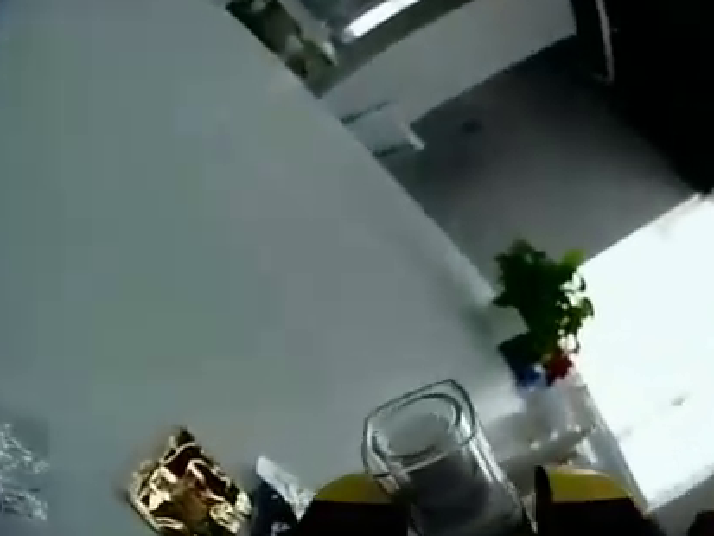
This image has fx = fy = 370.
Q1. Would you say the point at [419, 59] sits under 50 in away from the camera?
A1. No.

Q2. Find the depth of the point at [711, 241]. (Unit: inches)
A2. 66.5 in.

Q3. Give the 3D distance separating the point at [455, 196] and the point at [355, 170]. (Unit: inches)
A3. 89.1 in.

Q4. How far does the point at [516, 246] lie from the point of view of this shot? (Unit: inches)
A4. 41.3 in.

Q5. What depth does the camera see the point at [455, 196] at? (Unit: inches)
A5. 115.7 in.

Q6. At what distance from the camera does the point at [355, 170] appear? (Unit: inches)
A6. 33.8 in.

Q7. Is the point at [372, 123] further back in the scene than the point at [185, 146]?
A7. Yes.

